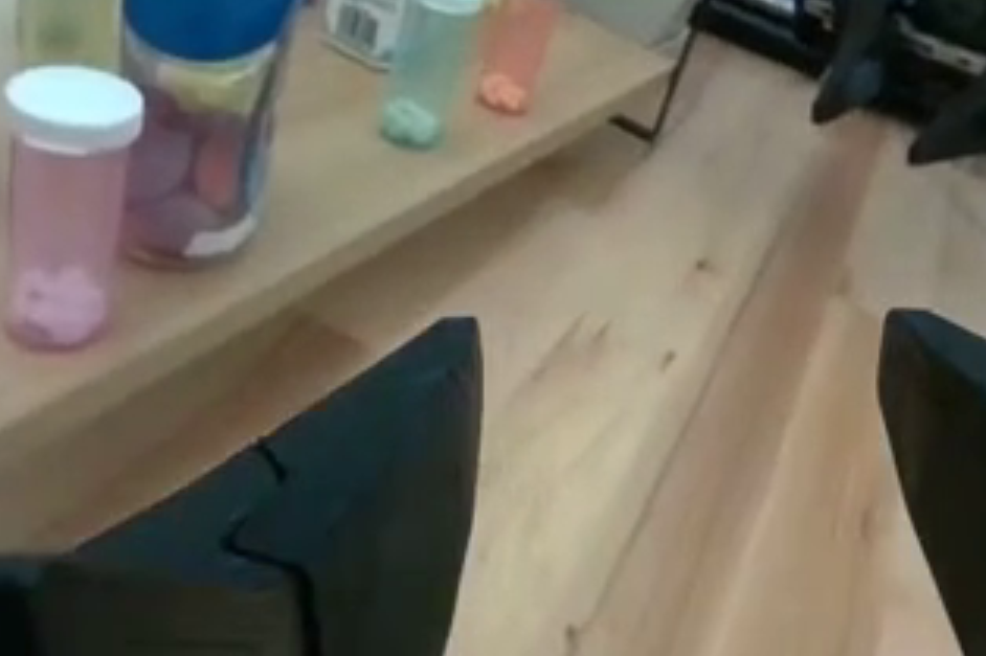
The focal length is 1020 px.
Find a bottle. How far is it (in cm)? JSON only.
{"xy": [70, 105], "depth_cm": 20.9}
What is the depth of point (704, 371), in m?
0.385
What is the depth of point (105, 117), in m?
0.210
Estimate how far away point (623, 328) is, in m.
0.393
